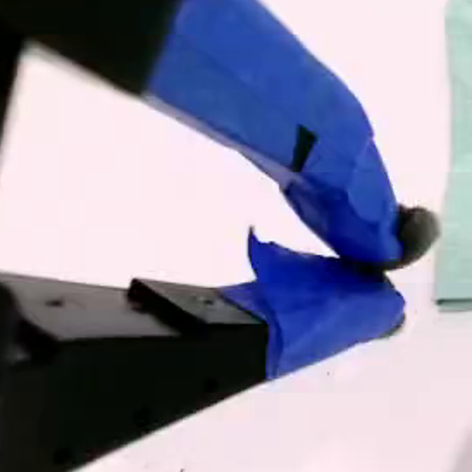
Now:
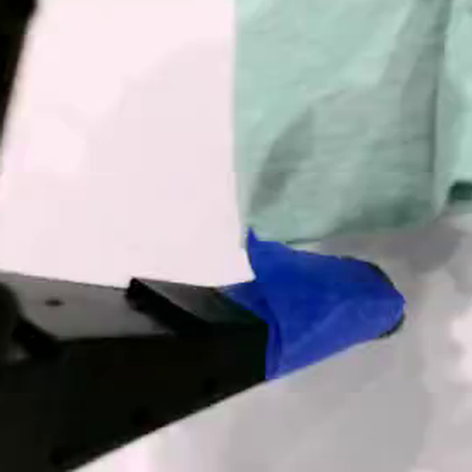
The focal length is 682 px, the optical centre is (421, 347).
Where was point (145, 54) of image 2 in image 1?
[420, 79]
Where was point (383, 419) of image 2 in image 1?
out of view
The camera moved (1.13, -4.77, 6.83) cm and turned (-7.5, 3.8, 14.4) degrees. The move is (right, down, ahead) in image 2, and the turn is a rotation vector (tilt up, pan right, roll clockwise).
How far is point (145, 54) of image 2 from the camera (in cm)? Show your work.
In image 1: (420, 79)
Lens distortion: small
Corrected for the turn = (420, 79) rotated by (7.5, -3.8, -14.4) degrees = (291, -16)
Parallax in x = 291 - 145 = 146 px
Pixels from centre = 291 - 421 = -130 px
Depth = (focal length · move right - pixels from centre · move ahead) / parallax = (682 · 1.13 - (-130) · 6.83) / 146 = (770.66 - (-887.9)) / 146 = 1658.56 / 146 = 11.4 cm
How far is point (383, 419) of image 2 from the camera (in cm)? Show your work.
In image 1: out of view, so can't triangulate
Estimated depth ≈ 10.2 cm
